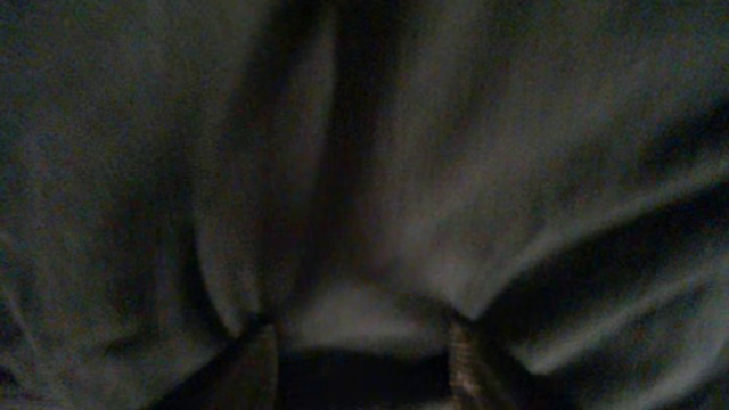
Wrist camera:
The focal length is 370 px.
> The gripper should point straight at the garment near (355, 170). How far must it move in each in-plane direction?
(A) left: 1 mm / up: 41 mm (B) left: 1 mm / down: 41 mm
A
> Approach-axis distance from fingertips to the garment, please.
12 mm
